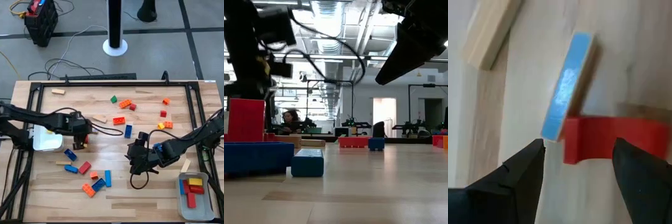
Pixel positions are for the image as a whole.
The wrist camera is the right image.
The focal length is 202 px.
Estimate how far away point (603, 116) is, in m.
0.147
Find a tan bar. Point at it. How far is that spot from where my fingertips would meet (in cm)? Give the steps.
Where the fingertips would meet: at (577, 149), depth ≈ 11.0 cm
Tan bar: at (491, 32), depth ≈ 15.1 cm
Forward = object depth - fingertip depth = 15.1 - 11.0 = 4.1 cm
Right of the fingertips ≈ -6.0 cm
Down from the fingertips ≈ -8.1 cm
Total distance = √(forward² + right² + down²) = √(4.1² + (-6.0)² + (-8.1)²) = 10.9 cm
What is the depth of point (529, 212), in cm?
7.6
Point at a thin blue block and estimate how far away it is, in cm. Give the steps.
Position in the image: (566, 87)
Edges: (554, 140), (590, 32)
Apparent span = √((590 - 554)² + (140 - 32)²) = 114 px
Actual span ≈ 7.1 cm
Distance from the camera = focal length · actual span / apparent span = 202 · 7.1 / 114 = 12.6 cm
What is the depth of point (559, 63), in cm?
15.4
